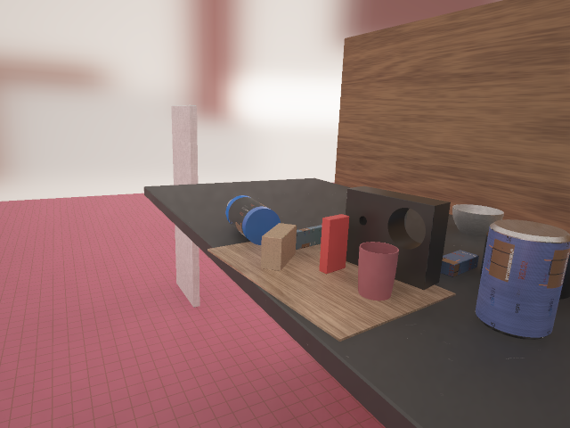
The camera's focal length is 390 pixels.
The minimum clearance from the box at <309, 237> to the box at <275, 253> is 0.015 meters.
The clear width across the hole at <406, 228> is 0.055 meters.
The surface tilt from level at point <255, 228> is 90 degrees.
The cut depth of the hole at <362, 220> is 0.009 meters.
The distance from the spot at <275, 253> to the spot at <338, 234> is 0.091 meters.
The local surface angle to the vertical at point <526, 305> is 0 degrees.
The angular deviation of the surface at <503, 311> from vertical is 0 degrees.
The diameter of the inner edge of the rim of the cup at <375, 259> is 0.044 meters.
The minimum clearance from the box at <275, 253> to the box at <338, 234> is 0.050 meters.
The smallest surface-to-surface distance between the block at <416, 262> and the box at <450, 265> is 0.039 meters.
